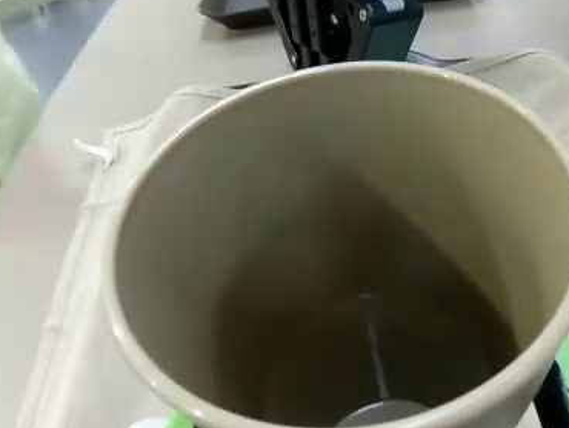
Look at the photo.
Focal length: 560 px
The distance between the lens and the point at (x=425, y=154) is 5.1 inches.
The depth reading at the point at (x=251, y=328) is 5.9 inches.
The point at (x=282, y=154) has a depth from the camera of 5.3 inches.
